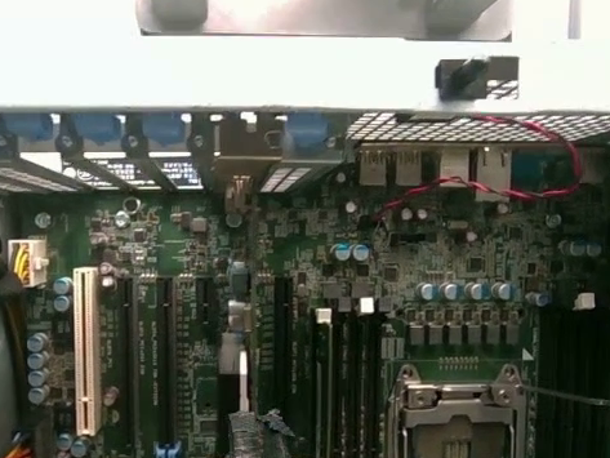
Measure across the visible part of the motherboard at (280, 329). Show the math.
True span ≈ 27.4 cm
Opposite edges: (28, 327), (539, 333)
Span in the image = √((539 − 28)² + (333 − 327)²) = 511 px
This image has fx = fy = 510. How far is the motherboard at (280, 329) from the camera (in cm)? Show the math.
Distance = focal length × true span ÷ span in the image = 510 × 27.4 ÷ 511 = 27.3 cm
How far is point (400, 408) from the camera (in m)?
0.271
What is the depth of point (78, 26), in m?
0.275
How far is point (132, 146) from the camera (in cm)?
15.7
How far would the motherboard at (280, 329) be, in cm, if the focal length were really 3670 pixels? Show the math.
Distance = focal length × true span ÷ span in the image = 3670 × 27.4 ÷ 511 = 196.8 cm
